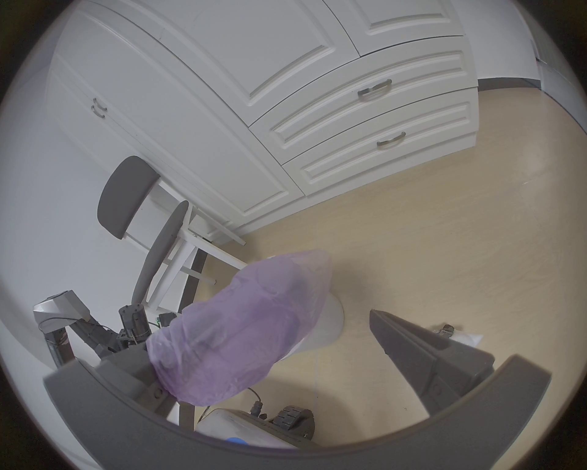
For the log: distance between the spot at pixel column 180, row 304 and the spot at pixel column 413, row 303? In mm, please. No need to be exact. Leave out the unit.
1298
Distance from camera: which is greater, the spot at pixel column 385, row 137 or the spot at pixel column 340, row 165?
spot at pixel column 340, row 165
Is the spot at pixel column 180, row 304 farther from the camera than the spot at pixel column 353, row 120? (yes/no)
yes
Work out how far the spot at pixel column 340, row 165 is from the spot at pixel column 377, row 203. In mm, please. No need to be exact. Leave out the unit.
200
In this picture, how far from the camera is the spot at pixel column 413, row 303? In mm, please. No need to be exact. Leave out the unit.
335
